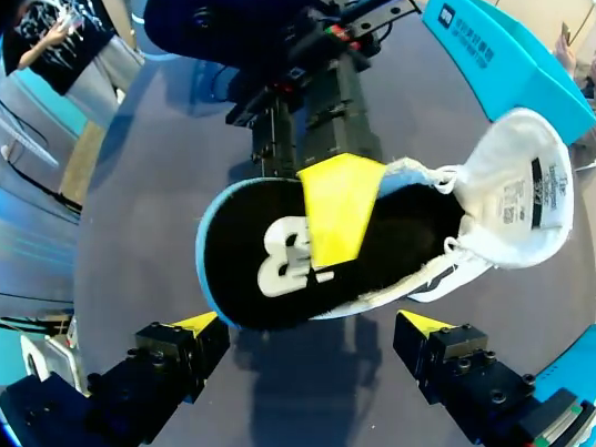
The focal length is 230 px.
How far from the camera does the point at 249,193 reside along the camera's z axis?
0.246 ft

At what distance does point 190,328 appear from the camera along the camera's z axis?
0.083 metres

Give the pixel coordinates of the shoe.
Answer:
(524, 185)

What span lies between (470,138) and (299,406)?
1.267 ft

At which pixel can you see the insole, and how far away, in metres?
(275, 251), 0.080 metres

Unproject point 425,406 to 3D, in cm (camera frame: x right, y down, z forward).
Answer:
(13.0, 19.2, 16.0)

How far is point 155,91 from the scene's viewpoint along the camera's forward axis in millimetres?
297

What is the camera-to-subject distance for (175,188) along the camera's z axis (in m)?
0.240

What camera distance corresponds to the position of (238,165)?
24.2 cm

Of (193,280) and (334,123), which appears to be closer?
(334,123)

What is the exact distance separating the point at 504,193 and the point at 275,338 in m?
0.209

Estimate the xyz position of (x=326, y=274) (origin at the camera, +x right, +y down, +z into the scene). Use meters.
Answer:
(0.012, 0.021, 0.092)

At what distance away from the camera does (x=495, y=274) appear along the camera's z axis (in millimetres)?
193

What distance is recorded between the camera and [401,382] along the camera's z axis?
0.567 feet

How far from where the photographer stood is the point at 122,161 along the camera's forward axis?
0.259 metres

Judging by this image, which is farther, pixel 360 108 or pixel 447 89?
pixel 447 89

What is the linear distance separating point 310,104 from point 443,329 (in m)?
0.100

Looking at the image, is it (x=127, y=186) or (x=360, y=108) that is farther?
(x=127, y=186)

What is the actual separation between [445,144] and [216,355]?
0.315 metres
